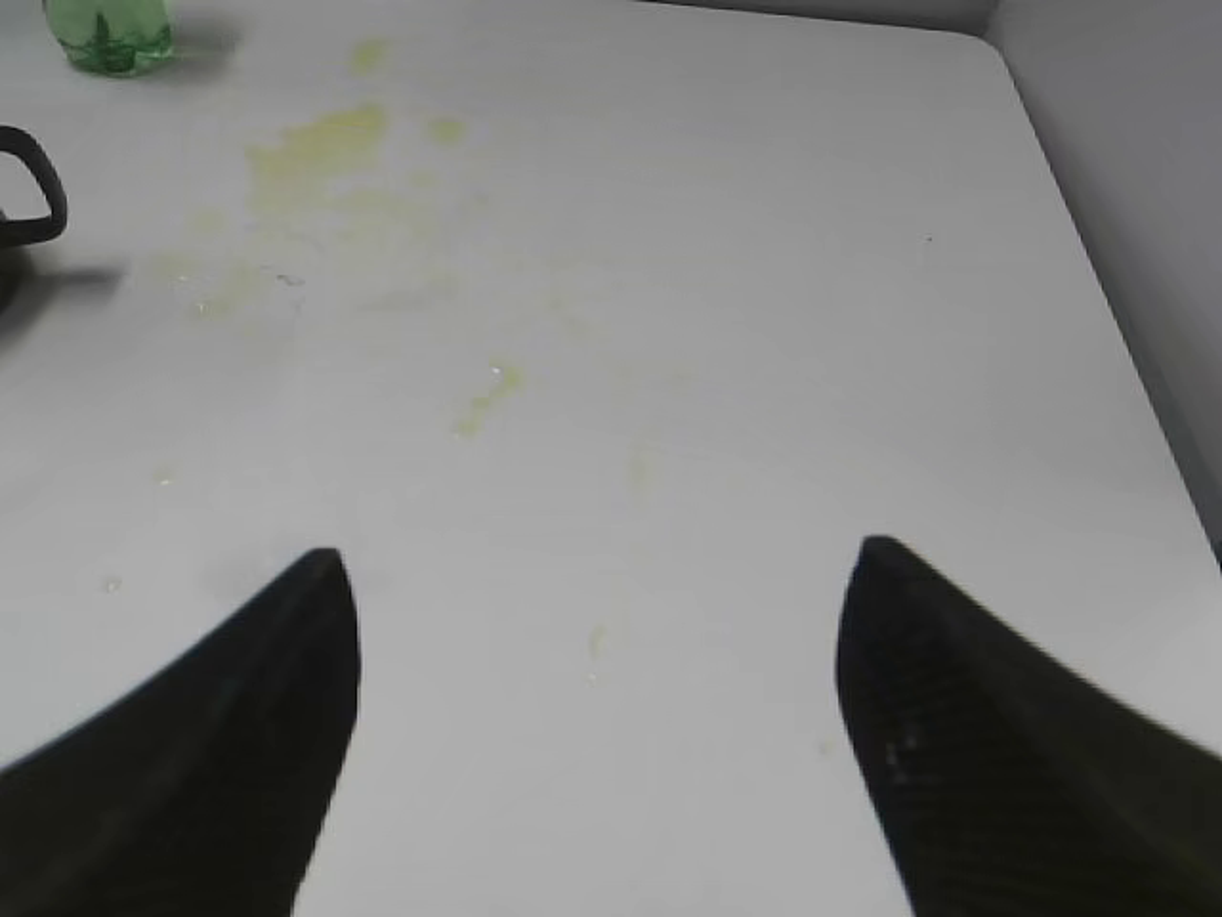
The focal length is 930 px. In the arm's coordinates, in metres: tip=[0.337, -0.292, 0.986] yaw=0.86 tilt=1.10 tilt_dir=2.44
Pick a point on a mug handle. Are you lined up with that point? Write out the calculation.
Mug handle: pixel (20, 144)
Going straight down, the gripper lands: below the picture
Gap right in the picture ≈ -0.232 m
Gap up in the picture ≈ 0.271 m
Picture right, in the arm's axes = (cos(yaw), sin(yaw)) = (cos(0.86), sin(0.86)) = (0.652, 0.758)
Picture up, in the arm's axes = (-sin(yaw), cos(yaw)) = (-0.758, 0.652)
Move = gap right * picture right + gap up * picture up = -0.232 * (0.652, 0.758) + 0.271 * (-0.758, 0.652) = (-0.357, 0.001) m
Goal = tip + move = (0.337, -0.292) + (-0.357, 0.001) = (-0.020, -0.291) m
Length of the move = sqrt((-0.357)^2 + 0.001^2) = 0.357 m
Lined up (within 0.02 m)? 0.357 >= 0.02, so no
